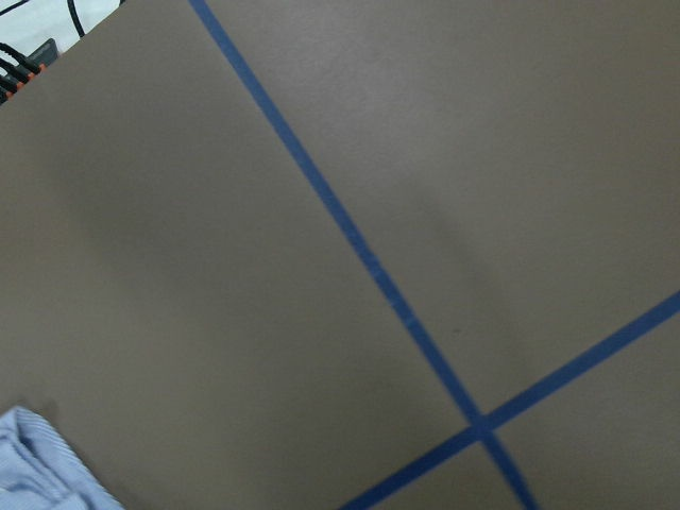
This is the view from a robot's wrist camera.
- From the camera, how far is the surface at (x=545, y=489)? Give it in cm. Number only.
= 29.2
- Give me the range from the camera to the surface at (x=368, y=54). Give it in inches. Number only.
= 13.3
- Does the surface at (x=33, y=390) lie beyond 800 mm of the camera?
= No
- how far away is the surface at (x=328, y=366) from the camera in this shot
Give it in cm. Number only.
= 32.3
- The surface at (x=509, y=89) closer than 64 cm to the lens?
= Yes
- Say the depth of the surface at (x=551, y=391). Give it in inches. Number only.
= 11.7
